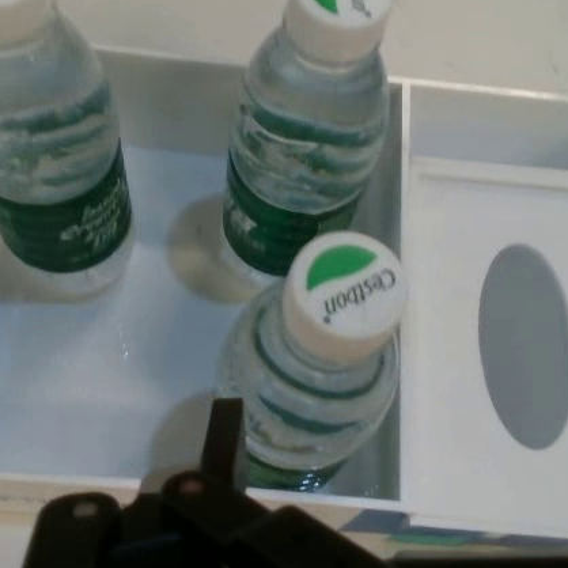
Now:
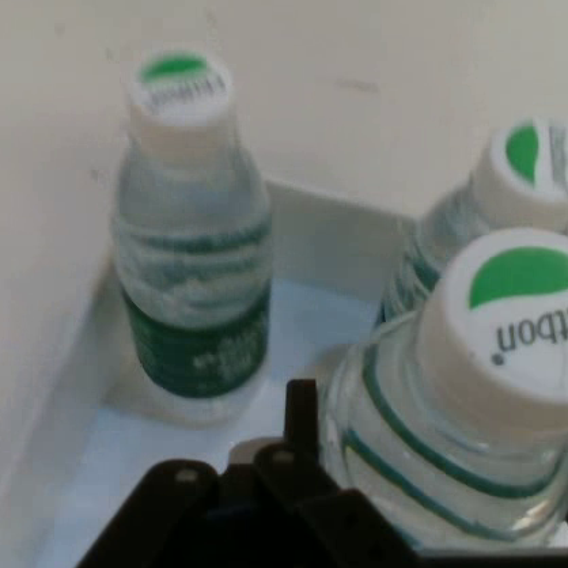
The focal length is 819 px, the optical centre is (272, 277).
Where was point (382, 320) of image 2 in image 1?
[232, 169]
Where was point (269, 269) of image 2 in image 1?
[117, 136]
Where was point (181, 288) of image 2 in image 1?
[33, 167]
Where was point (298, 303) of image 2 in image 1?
[152, 168]
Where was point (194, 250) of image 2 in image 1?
[39, 128]
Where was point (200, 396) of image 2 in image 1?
[75, 268]
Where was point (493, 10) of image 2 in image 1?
out of view
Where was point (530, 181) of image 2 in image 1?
[334, 10]
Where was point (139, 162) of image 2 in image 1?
out of view
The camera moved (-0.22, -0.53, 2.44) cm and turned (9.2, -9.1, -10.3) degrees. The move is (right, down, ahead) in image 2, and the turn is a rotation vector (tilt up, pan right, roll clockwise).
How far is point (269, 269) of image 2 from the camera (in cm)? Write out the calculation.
In image 1: (117, 136)
Lens distortion: small
With the camera's turn undone = (117, 136) rotated by (-9.2, 9.1, 10.3) degrees = (265, 257)
Disparity in y = 257 − 269 = -12 px
Pixels from centre = 257 − 277 = -20 px
Depth = (focal length × move down − pixels from centre × move ahead) / disparity = (819 × (-0.53) − (-20) × 2.44) / (-12) = (-434.07 − (-48.8)) / (-12) = -385.27 / (-12) = 32.1 cm
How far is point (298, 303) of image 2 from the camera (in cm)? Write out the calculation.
In image 1: (152, 168)
Lens distortion: small
With the camera's turn undone = (152, 168) rotated by (-9.2, 9.1, 10.3) degrees = (292, 292)
Disparity in y = 292 − 303 = -11 px
Pixels from centre = 292 − 277 = 15 px
Depth = (focal length × move down − pixels from centre × move ahead) / disparity = (819 × (-0.53) − 15 × 2.44) / (-11) = (-434.07 − 36.6) / (-11) = -470.67 / (-11) = 42.8 cm
